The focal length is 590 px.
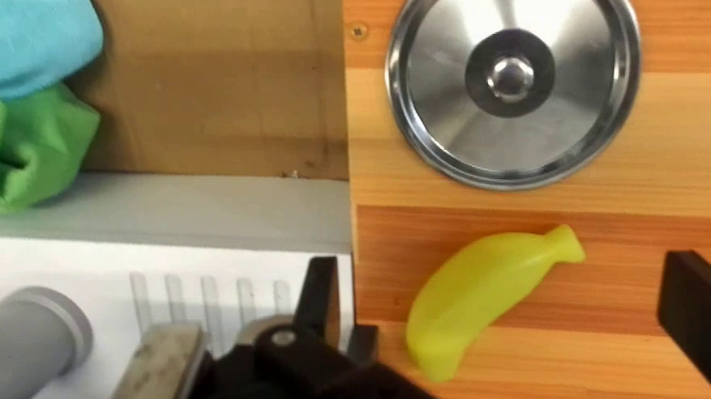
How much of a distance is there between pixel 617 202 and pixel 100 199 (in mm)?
277

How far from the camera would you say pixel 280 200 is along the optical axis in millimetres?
337

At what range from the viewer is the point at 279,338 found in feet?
0.369

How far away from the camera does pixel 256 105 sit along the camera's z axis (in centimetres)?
36.2

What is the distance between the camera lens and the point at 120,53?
0.364 meters

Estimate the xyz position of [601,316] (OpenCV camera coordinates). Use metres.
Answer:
(0.114, 0.054, 0.268)

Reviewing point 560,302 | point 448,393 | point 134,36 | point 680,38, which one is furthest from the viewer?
point 134,36

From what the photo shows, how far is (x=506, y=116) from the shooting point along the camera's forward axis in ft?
0.791

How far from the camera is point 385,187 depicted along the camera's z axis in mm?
265

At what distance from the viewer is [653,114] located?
23.2 centimetres

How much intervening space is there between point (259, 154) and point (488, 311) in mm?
185

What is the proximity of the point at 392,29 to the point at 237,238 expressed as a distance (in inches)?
5.08

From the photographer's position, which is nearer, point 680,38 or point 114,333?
point 680,38

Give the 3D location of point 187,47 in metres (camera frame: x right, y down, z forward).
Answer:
(-0.097, -0.088, 0.355)

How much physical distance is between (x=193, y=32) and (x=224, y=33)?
0.060ft

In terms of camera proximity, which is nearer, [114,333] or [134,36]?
[114,333]

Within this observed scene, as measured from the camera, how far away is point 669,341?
26.7 cm

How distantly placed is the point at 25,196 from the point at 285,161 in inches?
5.46

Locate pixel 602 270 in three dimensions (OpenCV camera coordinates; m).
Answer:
(0.111, 0.032, 0.260)

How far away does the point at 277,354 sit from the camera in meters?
0.107

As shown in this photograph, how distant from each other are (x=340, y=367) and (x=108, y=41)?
320 millimetres

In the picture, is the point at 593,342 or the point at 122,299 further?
the point at 122,299

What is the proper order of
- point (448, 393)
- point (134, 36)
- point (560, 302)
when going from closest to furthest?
point (560, 302) < point (448, 393) < point (134, 36)
